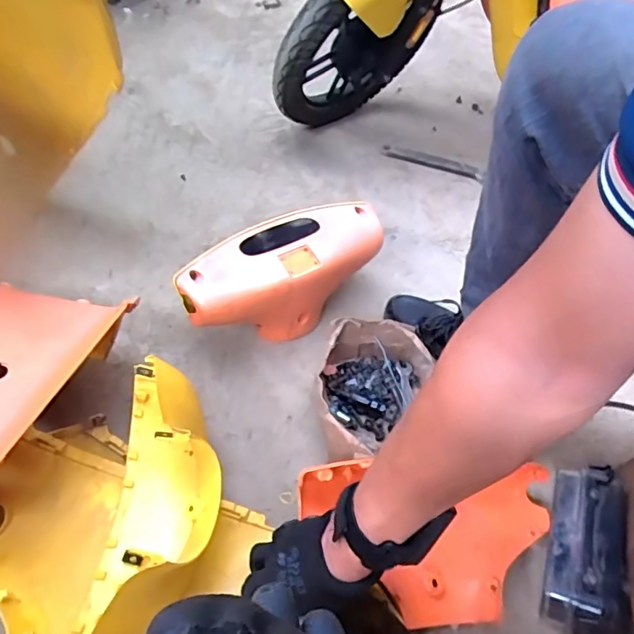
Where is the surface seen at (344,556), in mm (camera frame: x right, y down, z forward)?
(22, 191, 412)

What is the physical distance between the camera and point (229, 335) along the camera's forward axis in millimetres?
784

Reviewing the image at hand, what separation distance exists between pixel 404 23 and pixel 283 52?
0.730ft

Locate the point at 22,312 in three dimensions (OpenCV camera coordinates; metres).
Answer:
(-0.366, -0.006, 0.641)

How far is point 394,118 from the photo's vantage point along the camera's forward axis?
3.960ft

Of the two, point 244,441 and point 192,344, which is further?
point 192,344

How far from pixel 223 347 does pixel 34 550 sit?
33.8 cm

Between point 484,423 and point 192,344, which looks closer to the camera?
point 484,423

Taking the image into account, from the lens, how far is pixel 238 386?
72.9cm

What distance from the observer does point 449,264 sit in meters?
0.914

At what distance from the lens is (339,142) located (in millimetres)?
1163

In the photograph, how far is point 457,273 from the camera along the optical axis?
0.903 metres

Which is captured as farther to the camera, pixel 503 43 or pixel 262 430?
pixel 503 43

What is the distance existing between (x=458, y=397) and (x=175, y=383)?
354 millimetres

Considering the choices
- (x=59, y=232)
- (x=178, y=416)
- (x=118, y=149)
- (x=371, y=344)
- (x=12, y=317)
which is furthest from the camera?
(x=118, y=149)

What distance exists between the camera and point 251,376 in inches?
29.18

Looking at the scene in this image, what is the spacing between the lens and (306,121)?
1143mm

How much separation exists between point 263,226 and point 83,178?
1.475 ft

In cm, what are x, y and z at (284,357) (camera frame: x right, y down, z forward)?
(-4.8, 6.1, 76.3)

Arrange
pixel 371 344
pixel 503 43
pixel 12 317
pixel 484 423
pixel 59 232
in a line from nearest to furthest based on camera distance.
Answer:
pixel 484 423
pixel 12 317
pixel 371 344
pixel 503 43
pixel 59 232

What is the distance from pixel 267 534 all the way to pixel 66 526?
8.80 inches

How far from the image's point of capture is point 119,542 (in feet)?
1.792

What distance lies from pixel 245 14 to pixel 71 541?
159.7 centimetres
